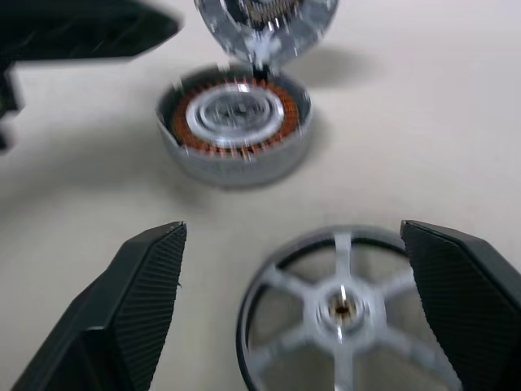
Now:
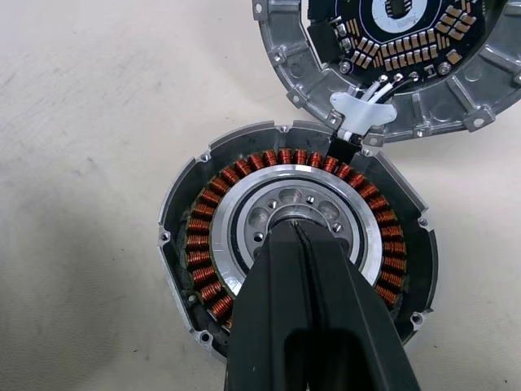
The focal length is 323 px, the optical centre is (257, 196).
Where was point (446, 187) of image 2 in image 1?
[337, 97]
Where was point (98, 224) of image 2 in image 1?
[120, 140]
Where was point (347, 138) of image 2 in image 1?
[261, 67]
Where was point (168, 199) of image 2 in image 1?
[159, 102]
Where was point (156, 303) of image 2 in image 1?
[160, 170]
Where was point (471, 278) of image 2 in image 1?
[352, 136]
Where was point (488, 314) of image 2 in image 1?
[363, 150]
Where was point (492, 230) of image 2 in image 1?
[366, 113]
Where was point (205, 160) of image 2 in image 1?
[179, 87]
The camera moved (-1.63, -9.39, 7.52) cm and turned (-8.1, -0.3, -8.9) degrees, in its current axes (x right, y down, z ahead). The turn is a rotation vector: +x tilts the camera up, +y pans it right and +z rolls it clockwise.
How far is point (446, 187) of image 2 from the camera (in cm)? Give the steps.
Match in image 1: (337, 97)
Lens distortion: small
Without the rotation = (337, 97) rotated by (8.1, 0.3, 8.9) degrees = (362, 59)
Shift in y = 59 - 187 = -128 px
Pixels from centre = 59 - 196 = -137 px
Depth = (focal length * move down - pixels from centre * move ahead) / shift = (323 * (-9.39) - (-137) * 7.52) / (-128) = (-3032.97 - (-1030.24)) / (-128) = -2002.73 / (-128) = 15.6 cm
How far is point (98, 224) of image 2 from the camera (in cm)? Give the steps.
Match in image 1: (120, 140)
Lens distortion: small
Without the rotation = (120, 140) rotated by (8.1, 0.3, 8.9) degrees = (131, 70)
Shift in y = 70 - 224 = -154 px
Pixels from centre = 70 - 196 = -126 px
Depth = (focal length * move down - pixels from centre * move ahead) / shift = (323 * (-9.39) - (-126) * 7.52) / (-154) = (-3032.97 - (-947.52)) / (-154) = -2085.45 / (-154) = 13.5 cm
